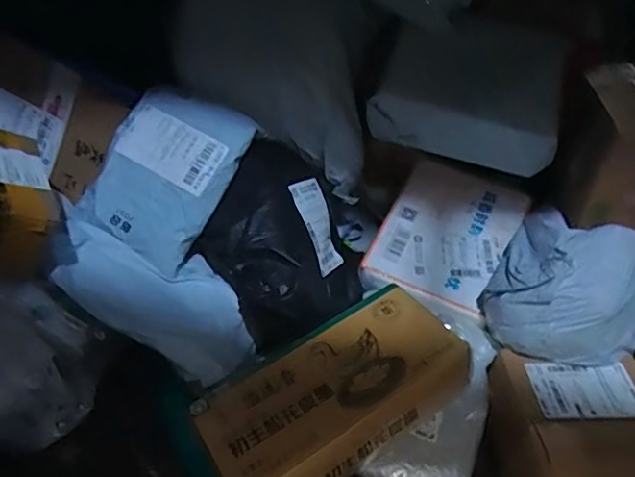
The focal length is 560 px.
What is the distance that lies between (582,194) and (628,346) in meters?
0.196

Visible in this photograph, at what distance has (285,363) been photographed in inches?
24.41

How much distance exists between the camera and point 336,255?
78.4 centimetres

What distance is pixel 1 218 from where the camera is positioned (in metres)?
0.555

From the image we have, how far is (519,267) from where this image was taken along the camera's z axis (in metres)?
0.677

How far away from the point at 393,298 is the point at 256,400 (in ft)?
0.652

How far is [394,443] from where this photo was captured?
1.994 ft

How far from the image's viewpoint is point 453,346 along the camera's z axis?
593 millimetres

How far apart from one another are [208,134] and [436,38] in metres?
0.328

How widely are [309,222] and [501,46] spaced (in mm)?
351

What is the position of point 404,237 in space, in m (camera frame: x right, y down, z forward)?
(0.126, -0.002, 0.796)

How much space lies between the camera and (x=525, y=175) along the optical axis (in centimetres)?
74.8

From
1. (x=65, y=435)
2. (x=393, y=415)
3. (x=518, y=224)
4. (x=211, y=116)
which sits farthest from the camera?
(x=518, y=224)

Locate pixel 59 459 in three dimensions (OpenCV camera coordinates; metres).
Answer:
(-0.284, 0.243, 0.624)

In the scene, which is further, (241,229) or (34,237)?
(241,229)

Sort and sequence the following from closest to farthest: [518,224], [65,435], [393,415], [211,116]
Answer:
[393,415] → [65,435] → [211,116] → [518,224]

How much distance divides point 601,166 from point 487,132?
0.498 feet

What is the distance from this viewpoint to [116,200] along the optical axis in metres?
0.695

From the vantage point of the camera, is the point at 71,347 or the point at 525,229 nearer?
the point at 71,347

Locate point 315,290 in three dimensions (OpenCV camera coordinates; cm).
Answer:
(-0.2, 6.7, 71.5)

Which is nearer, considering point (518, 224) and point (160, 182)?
point (160, 182)

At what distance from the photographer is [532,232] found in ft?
2.409

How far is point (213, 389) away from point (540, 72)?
22.76 inches
